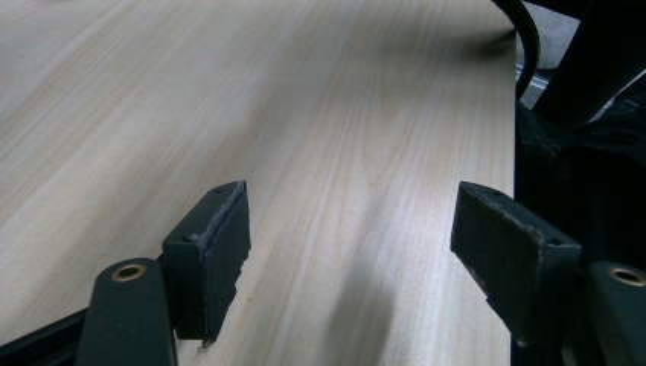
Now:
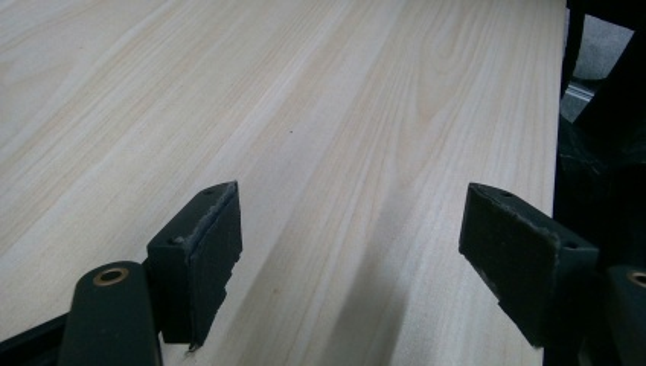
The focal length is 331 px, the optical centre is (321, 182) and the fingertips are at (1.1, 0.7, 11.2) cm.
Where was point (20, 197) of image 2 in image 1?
out of view
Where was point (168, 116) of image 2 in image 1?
[125, 126]
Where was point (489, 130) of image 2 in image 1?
[452, 124]
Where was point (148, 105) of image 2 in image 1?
[103, 115]
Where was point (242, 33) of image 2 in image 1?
[200, 36]
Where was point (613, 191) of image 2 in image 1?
[569, 174]
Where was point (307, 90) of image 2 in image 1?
[270, 93]
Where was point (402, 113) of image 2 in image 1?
[367, 111]
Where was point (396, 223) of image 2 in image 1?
[366, 222]
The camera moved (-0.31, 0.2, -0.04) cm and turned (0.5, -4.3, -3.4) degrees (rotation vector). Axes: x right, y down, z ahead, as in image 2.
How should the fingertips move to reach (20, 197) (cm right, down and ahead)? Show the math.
Same point in image 1: out of view, so can't triangulate
Depth ≈ 12.4 cm
Right of the camera = (x - centre x) · depth / focal length = (20 - 321) · 12.4 / 331 = -11.3 cm
Down from the camera = (y - centre y) · depth / focal length = (197 - 182) · 12.4 / 331 = 0.6 cm
Offset = (right, down, depth) - fingertips = (-11.3, 0.6, 12.4) - (1.1, 0.7, 11.2) = (-12.4, -0.1, 1.2) cm
Would closing now pinch that exact spot? no
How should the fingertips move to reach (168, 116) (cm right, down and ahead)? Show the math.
Same point in image 1: (125, 126)
Lens distortion: small
Without the rotation = (125, 126) rotated by (-0.5, 4.3, 3.4) degrees = (161, 121)
Shift in x = 161 - 168 = -7 px, too small to triangulate
Depth ≈ 15.0 cm
Right of the camera = (x - centre x) · depth / focal length = (168 - 321) · 15.0 / 331 = -6.9 cm
Down from the camera = (y - centre y) · depth / focal length = (116 - 182) · 15.0 / 331 = -3.0 cm
Offset = (right, down, depth) - fingertips = (-6.9, -3.0, 15.0) - (1.1, 0.7, 11.2) = (-8.0, -3.7, 3.8) cm
Would closing now pinch that exact spot? no
